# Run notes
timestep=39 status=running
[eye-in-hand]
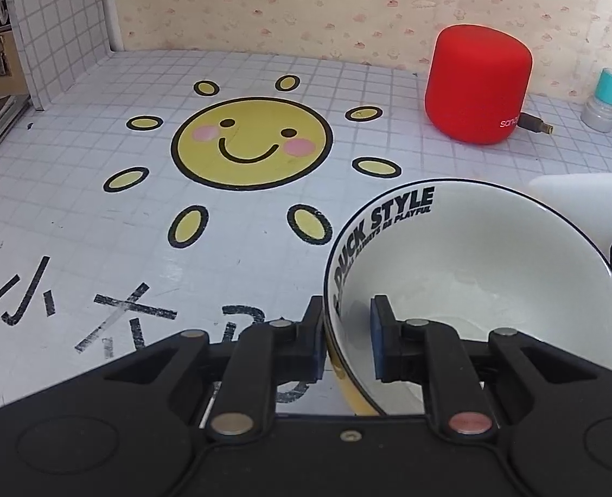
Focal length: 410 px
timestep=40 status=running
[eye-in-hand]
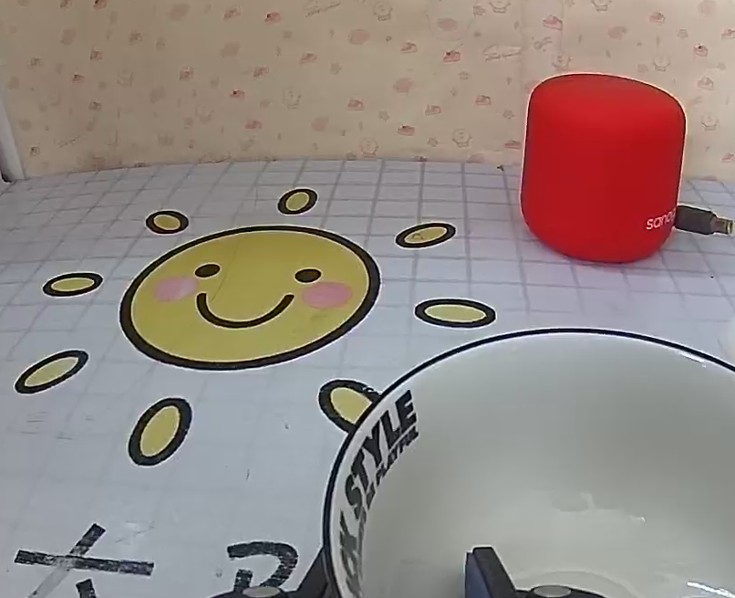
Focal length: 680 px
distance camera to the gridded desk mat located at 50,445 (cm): 22.8
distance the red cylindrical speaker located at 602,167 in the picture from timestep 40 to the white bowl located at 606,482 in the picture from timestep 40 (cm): 17.6
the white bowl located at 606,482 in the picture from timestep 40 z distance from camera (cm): 15.4
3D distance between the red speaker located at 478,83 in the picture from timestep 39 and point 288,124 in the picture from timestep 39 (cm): 14.6
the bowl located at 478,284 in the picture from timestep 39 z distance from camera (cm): 16.6
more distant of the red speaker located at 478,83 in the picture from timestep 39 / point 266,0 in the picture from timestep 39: point 266,0 in the picture from timestep 39
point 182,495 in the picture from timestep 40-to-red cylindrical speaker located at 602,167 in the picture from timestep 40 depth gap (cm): 8.1
